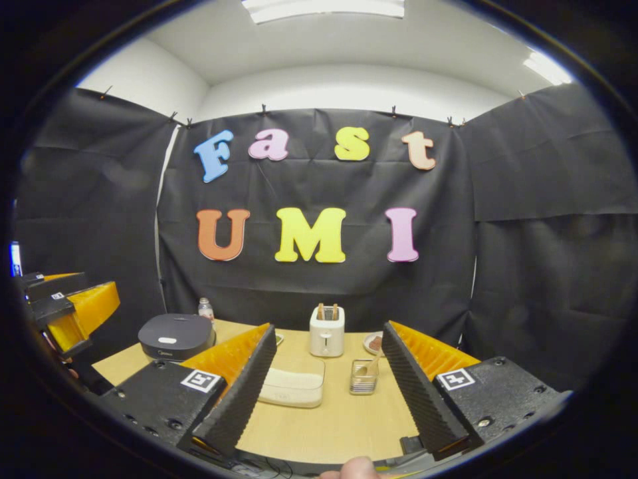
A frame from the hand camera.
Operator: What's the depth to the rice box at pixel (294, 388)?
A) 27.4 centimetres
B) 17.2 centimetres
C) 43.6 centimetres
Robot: C
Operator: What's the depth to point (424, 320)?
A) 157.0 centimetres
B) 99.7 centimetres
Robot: B
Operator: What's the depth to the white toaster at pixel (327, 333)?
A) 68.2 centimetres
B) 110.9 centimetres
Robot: A
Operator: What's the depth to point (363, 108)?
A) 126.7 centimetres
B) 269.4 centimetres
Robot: A
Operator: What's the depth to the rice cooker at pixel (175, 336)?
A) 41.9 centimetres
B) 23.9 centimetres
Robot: A
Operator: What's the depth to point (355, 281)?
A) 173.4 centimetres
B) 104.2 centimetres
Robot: B
